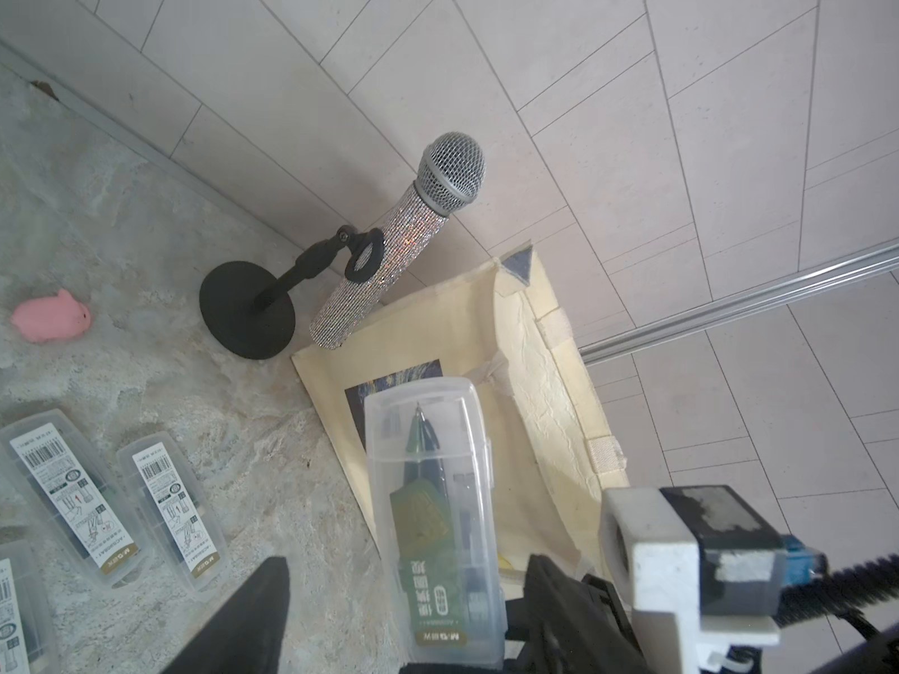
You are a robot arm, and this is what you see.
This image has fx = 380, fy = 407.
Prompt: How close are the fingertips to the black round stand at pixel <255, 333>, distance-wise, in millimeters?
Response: About 384mm straight-line.

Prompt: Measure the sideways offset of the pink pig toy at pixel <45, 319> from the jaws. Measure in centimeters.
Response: About 27.6cm to the left.

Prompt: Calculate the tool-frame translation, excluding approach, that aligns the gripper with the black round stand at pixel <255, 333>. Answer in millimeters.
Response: Go 176mm to the left and 86mm down.

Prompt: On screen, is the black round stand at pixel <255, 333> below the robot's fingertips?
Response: No.

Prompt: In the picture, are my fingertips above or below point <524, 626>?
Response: The fingertips appear above point <524, 626> in the picture.

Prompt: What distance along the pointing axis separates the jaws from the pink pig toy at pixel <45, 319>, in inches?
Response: It's 8.0in.

